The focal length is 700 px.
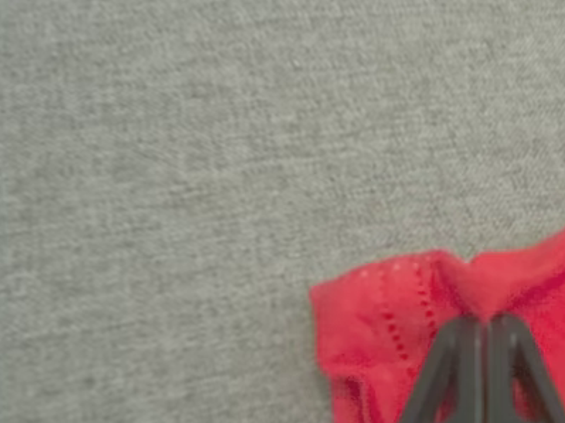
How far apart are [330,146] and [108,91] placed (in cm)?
4.1

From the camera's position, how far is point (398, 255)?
4.51 inches

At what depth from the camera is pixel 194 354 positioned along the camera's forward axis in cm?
11.2

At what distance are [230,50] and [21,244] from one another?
53 millimetres

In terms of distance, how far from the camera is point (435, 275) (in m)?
0.111

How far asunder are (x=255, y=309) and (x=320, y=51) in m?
0.058

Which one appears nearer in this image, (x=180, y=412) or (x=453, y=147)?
(x=180, y=412)

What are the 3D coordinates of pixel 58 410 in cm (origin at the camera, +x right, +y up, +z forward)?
(-3.2, -2.9, 10.9)

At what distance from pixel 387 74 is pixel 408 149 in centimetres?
1.9

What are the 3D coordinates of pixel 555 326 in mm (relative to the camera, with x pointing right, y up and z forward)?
(46, -19, 110)

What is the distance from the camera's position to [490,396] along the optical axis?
0.262 ft

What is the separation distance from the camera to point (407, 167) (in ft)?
0.425

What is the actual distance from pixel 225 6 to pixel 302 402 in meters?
0.085

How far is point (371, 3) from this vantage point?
15.3 cm

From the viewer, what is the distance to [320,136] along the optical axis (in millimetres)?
134

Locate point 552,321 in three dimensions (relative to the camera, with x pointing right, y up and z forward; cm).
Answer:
(4.5, -1.8, 11.0)

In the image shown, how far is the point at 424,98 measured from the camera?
13.8 cm

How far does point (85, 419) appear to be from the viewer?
0.108 meters
